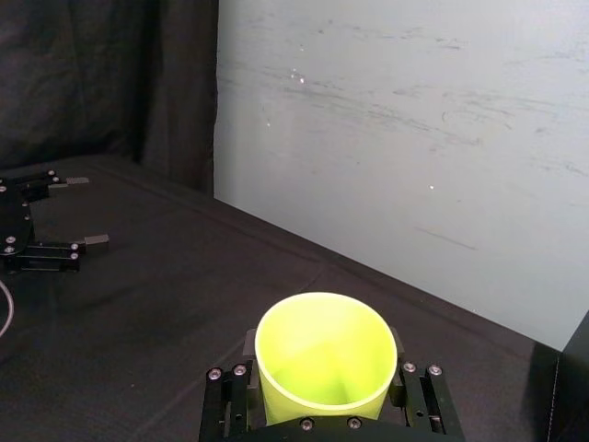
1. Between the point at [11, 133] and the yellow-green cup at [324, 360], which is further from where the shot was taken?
The point at [11, 133].
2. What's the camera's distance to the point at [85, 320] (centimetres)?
Around 36 cm.
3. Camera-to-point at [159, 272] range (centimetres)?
Around 44 cm.
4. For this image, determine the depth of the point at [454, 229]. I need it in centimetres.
Around 66 cm.
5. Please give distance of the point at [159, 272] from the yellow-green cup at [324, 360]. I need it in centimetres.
Around 31 cm.
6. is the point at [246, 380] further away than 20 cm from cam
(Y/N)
N.
